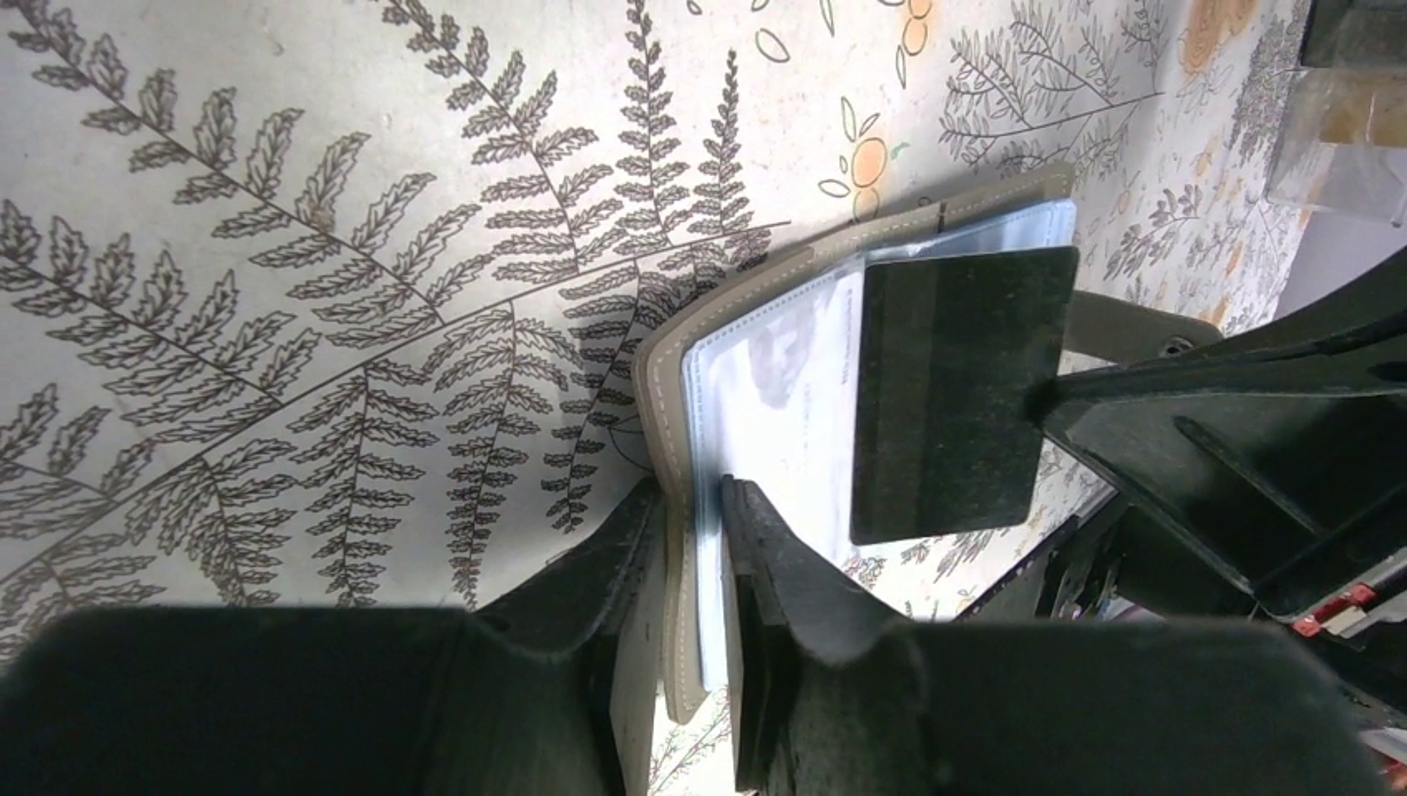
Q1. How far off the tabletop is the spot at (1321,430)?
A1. It's 8.9 cm up.

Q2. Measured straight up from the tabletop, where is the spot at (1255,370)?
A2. It's 7.3 cm up.

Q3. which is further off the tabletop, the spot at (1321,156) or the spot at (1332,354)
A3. The spot at (1332,354) is higher.

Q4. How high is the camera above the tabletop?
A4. It's 10.3 cm up.

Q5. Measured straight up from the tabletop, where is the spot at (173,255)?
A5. It's 0.0 cm up.

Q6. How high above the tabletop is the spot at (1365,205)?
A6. It's 4.8 cm up.

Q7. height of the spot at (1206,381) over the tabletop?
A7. It's 6.5 cm up.

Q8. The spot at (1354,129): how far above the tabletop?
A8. Its height is 3.3 cm.

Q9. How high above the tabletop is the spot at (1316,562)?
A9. Its height is 10.0 cm.

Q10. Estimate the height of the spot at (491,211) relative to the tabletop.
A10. Its height is 0.0 cm.

